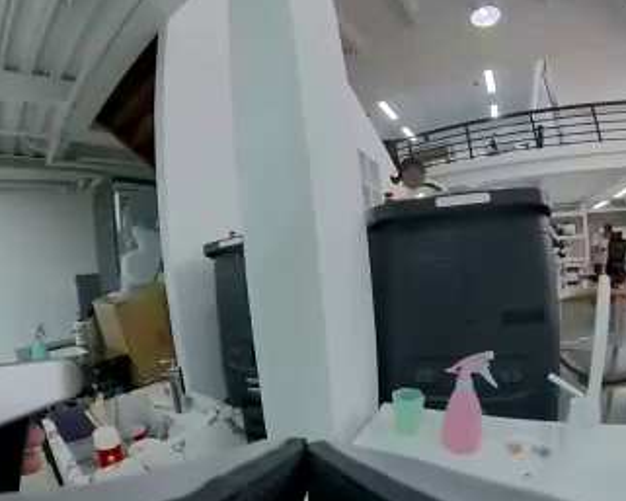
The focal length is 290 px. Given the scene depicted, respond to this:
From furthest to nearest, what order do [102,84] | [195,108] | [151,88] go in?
[151,88] > [102,84] > [195,108]

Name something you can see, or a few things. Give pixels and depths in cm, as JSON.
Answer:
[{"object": "spray bottle", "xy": [465, 408], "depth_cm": 50.2}]

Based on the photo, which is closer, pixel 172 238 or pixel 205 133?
pixel 172 238

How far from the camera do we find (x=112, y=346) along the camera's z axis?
53.60 inches

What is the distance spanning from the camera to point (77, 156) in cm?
266.9

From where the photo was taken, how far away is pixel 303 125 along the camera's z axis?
590mm

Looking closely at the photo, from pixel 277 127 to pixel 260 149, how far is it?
63 millimetres

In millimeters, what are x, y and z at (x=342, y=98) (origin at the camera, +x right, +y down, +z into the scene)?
(79, -408, 764)

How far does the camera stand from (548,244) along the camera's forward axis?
2.228 ft

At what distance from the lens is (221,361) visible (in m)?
1.356

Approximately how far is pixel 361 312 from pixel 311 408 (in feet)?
0.848

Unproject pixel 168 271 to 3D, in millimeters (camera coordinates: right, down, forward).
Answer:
(-692, 89, 1323)

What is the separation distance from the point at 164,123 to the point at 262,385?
1332mm

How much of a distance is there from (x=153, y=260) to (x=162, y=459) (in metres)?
1.776

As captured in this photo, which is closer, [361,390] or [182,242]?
[361,390]

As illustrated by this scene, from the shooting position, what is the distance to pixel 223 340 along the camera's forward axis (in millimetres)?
1227

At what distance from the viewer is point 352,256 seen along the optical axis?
27.18 inches

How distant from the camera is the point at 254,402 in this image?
3.691 feet
